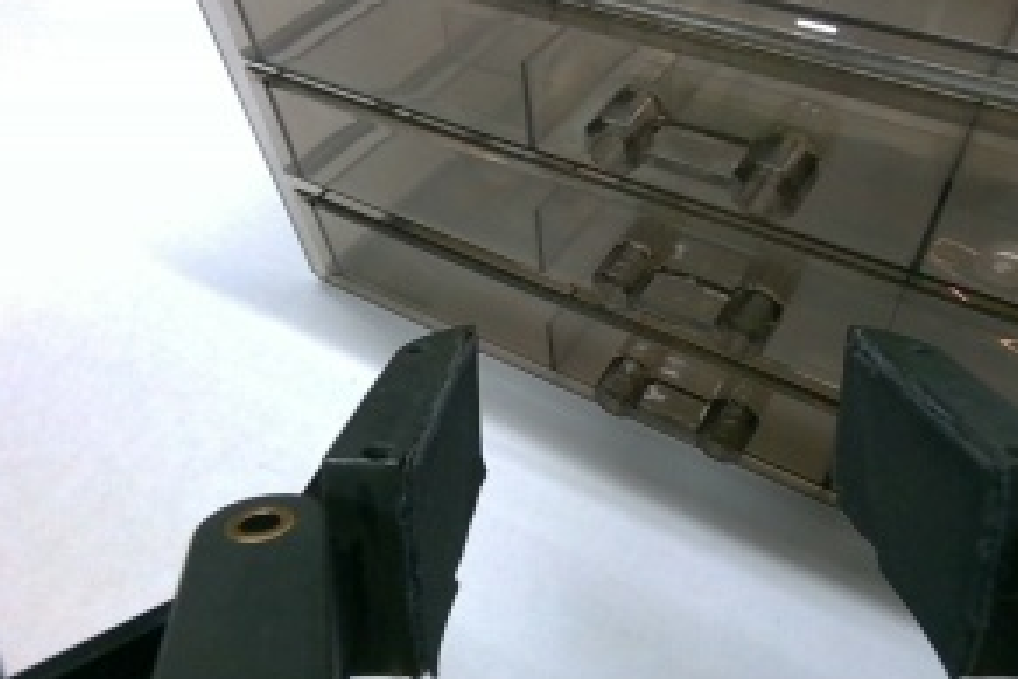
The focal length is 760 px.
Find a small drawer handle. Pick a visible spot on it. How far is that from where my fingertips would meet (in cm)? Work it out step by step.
Where the fingertips would meet: at (653, 376), depth ~ 11.2 cm
Small drawer handle: at (767, 166), depth ~ 11.1 cm
Ahead = object depth - fingertip depth = 11.1 - 11.2 = -0.1 cm
Right of the fingertips ~ 1.7 cm
Down from the fingertips ~ -3.1 cm
Distance = sqrt(ahead**2 + right**2 + down**2) = sqrt((-0.1)**2 + 1.7**2 + (-3.1)**2) = 3.5 cm
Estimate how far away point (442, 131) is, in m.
0.15
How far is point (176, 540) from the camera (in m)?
0.17
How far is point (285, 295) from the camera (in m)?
0.22
